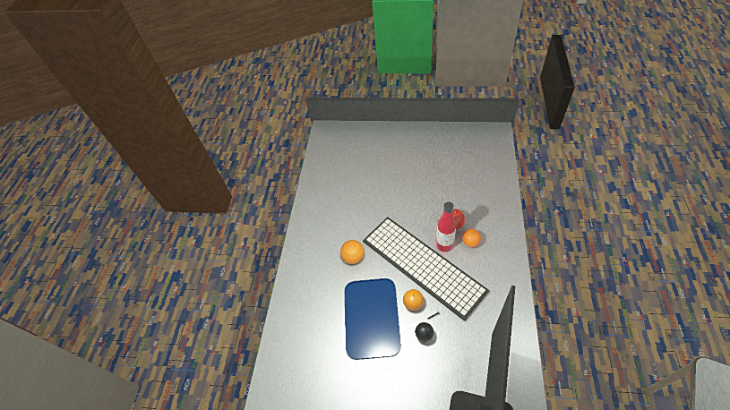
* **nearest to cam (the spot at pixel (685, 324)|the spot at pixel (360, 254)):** The spot at pixel (360, 254).
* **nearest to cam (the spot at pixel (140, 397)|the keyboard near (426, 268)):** The keyboard near (426, 268).
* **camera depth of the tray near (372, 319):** 1.4 metres.
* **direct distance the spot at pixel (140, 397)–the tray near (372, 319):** 1.4 metres.
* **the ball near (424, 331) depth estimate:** 1.3 metres.
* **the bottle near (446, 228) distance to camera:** 1.4 metres.
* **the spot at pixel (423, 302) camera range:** 1.4 metres.
